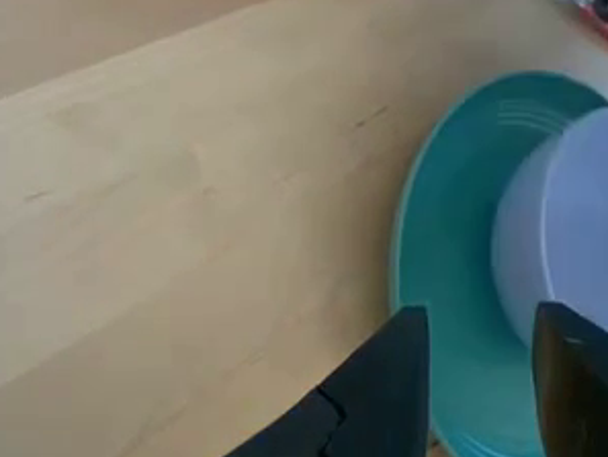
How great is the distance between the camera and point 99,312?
0.276m

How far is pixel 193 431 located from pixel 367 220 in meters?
0.129

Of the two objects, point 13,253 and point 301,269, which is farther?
point 301,269

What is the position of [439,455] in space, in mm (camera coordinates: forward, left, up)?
(343, -72, -119)

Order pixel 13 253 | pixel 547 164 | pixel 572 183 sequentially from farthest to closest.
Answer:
pixel 572 183 → pixel 547 164 → pixel 13 253

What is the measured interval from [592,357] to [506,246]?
256 mm

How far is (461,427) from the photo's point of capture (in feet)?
1.108

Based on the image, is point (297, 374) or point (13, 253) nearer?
point (13, 253)

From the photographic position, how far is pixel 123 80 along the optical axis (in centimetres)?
29.1

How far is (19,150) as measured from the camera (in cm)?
27.0

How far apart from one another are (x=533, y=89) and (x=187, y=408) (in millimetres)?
250

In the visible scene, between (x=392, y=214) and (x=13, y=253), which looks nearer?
(x=13, y=253)

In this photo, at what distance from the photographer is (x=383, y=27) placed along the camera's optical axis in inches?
14.07

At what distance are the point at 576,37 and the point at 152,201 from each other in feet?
1.029

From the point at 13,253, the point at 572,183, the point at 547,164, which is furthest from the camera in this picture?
the point at 572,183

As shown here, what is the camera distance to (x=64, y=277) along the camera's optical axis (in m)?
0.272

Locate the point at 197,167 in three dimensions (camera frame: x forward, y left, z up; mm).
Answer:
(301, 45, 27)

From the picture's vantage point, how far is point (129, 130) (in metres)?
0.289

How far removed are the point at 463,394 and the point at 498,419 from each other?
2.8cm

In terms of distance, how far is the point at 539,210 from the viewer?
29.8 cm

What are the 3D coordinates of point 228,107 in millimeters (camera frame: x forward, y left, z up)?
(311, 33, 55)

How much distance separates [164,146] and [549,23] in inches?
10.91

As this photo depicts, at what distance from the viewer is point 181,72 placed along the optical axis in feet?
0.993
